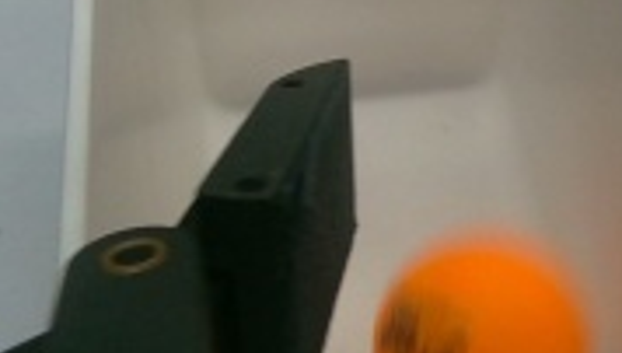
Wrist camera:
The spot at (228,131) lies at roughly 23 cm from the camera.
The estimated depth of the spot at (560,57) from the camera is 17 cm.
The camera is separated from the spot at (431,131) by 22 cm.
